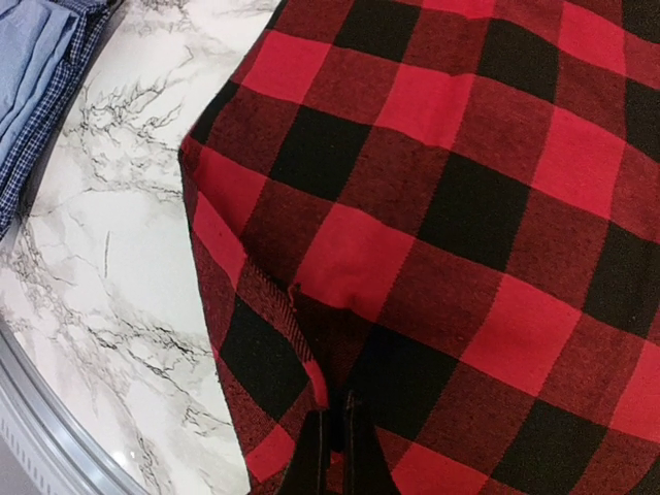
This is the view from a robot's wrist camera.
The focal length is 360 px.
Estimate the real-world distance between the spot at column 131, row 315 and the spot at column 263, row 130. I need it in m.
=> About 0.126 meters.
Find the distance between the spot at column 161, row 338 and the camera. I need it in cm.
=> About 17.3 centimeters.
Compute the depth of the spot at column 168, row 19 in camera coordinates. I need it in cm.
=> About 20.9 centimeters.
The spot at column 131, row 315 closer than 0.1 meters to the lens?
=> No.
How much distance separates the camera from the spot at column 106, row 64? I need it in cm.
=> About 22.3 centimeters.
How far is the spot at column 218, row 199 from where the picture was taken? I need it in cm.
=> About 16.9 centimeters.
